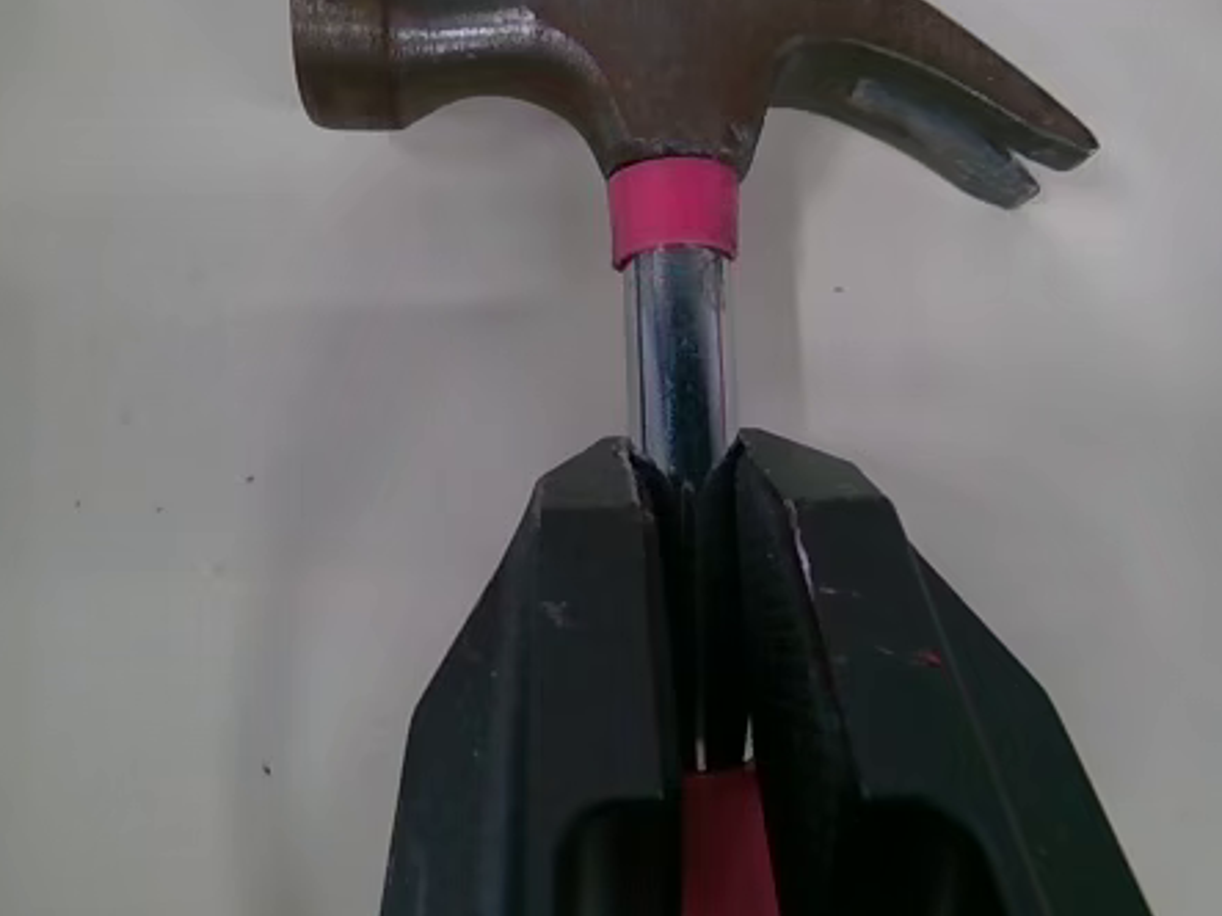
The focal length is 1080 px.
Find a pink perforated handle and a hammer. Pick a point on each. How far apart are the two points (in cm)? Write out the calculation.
Pink perforated handle: at (677, 200), depth: about 9.9 cm
Hammer: at (657, 28), depth: about 9.9 cm
Gap in the image plane: about 1.6 cm
Depth gap = 9.9 - 9.9 = 0.0 cm
Straight-line distance = sqrt(gap in the image plane^2 + depth gap^2) = sqrt(1.6^2 + 0.0^2) = 1.6 cm
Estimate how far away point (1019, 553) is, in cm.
10.1
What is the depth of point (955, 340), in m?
0.10
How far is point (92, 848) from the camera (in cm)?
9.9
